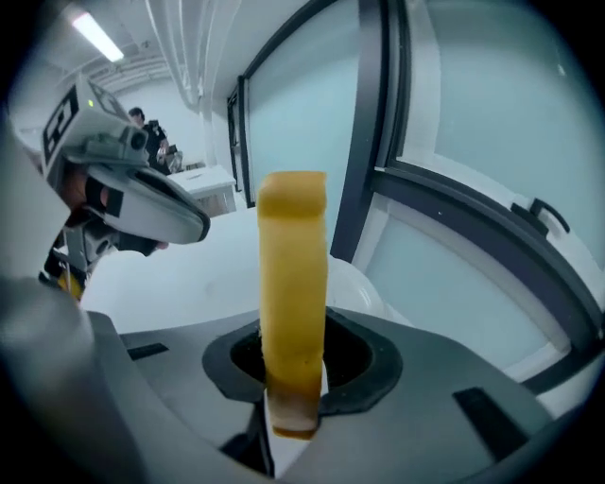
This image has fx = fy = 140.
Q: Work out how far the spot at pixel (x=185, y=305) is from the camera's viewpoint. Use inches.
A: Roughly 6.9 in from the viewpoint.
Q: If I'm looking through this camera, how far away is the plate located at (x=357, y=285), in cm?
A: I'd say 22.5 cm.
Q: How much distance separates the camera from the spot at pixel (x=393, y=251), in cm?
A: Roughly 46.2 cm.
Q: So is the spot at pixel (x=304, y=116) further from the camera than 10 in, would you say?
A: yes
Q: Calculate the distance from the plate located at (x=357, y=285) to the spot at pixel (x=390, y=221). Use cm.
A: My estimate is 32.9 cm.
